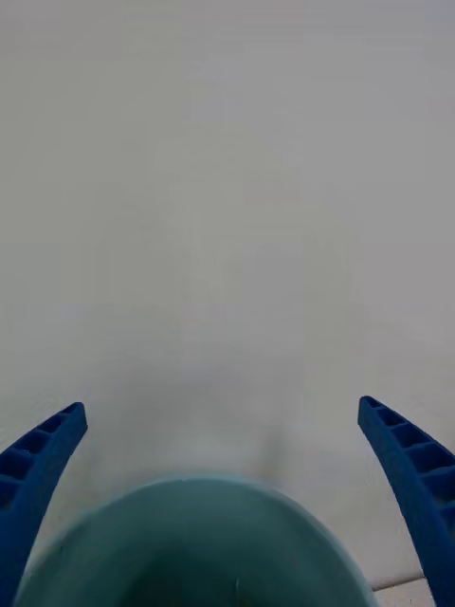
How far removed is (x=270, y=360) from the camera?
0.747ft

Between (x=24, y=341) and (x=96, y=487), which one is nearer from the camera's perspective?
(x=24, y=341)

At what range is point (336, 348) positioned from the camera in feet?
0.770

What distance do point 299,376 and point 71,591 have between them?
6.72 inches

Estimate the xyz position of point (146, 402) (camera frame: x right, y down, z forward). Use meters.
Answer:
(-0.047, 0.058, 0.221)

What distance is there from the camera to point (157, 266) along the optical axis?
20.8cm

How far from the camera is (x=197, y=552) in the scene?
23.2 centimetres

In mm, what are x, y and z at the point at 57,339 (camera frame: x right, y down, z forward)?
(-94, 19, 208)

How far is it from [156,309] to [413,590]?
380 mm

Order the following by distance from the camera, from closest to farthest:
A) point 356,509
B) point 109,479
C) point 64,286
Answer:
point 64,286 < point 109,479 < point 356,509

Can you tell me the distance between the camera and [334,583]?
0.186 meters

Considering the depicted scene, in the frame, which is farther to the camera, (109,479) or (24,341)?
(109,479)

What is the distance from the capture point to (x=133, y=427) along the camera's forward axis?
0.223 m

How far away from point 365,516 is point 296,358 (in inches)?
6.44

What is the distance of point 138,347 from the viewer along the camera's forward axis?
215 mm

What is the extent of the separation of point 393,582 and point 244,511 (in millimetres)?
254

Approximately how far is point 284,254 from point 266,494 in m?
0.137

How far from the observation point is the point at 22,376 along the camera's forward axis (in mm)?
211

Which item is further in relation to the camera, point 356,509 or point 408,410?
point 356,509

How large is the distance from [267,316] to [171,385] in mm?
71

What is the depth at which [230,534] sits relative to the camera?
8.85 inches

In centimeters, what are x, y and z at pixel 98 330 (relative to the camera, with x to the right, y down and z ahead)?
(-7.2, 1.4, 21.0)

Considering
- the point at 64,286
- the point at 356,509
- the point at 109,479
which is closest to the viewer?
the point at 64,286
